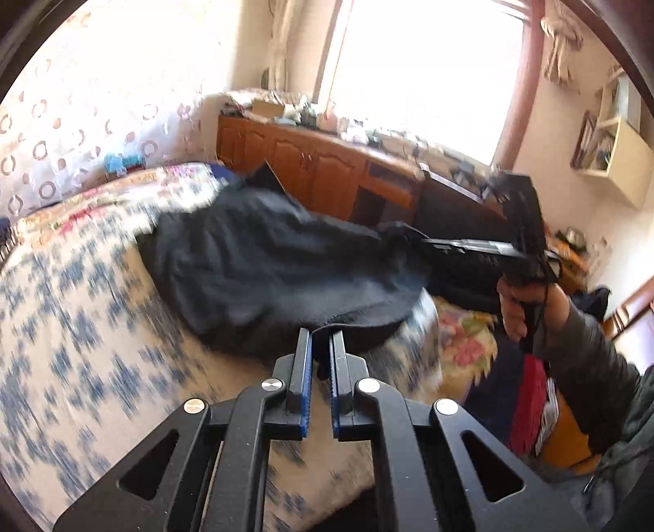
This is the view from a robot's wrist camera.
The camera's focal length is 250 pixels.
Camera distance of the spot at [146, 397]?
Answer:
15 cm
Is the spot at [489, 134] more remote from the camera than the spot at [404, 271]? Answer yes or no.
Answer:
Yes
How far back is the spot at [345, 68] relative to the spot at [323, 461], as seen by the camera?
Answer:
127 cm
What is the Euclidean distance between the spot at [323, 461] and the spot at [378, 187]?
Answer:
128 cm
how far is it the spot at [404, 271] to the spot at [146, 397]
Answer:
28 cm
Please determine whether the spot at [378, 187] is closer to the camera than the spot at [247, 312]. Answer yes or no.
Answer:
No
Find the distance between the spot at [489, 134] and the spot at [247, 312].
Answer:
168 cm
